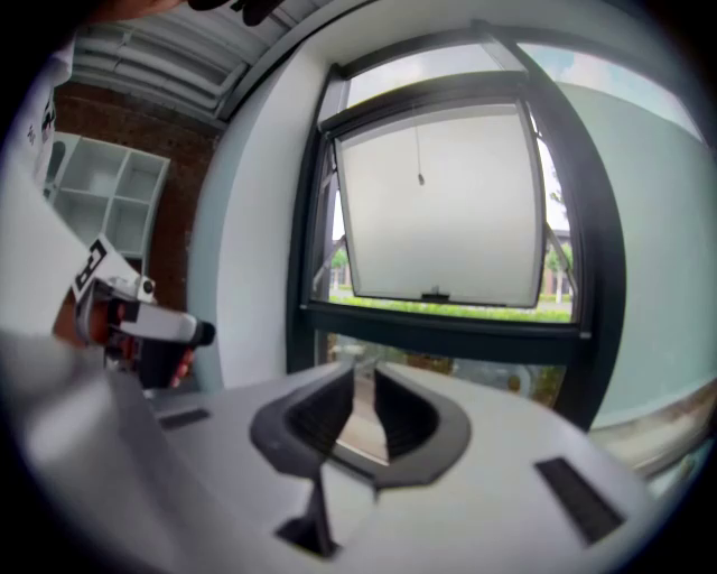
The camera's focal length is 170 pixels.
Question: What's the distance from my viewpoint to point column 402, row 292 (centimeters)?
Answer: 75.2 centimeters.

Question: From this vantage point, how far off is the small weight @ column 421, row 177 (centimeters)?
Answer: Its depth is about 57.7 centimeters.

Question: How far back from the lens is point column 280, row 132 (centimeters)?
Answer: Approximately 49.4 centimeters.

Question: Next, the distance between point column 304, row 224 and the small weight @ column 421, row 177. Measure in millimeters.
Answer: About 491 millimeters.

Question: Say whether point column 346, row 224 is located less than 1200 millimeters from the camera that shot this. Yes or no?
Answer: yes

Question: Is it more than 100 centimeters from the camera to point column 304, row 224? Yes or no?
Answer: no

